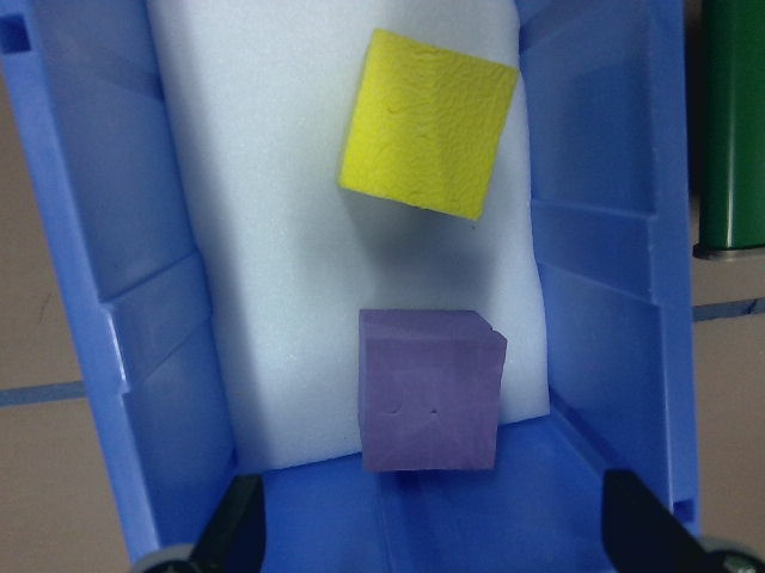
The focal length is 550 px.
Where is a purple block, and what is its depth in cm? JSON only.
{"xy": [430, 387], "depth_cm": 23.3}
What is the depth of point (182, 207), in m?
0.258
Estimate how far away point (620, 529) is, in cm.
13.0
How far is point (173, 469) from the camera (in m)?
0.209
